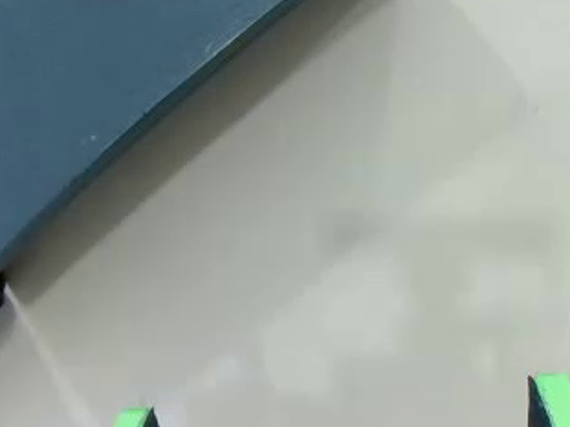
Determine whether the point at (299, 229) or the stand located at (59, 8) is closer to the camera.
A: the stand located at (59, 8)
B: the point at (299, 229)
A
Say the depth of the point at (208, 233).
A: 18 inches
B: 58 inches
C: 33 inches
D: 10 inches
D
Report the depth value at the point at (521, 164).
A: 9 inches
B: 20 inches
A
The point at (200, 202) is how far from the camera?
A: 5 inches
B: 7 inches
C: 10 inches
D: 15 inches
C
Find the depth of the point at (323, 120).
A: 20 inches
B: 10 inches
B
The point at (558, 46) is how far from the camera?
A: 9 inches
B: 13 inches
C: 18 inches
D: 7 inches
A
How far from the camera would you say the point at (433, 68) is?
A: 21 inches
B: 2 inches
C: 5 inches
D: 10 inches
D
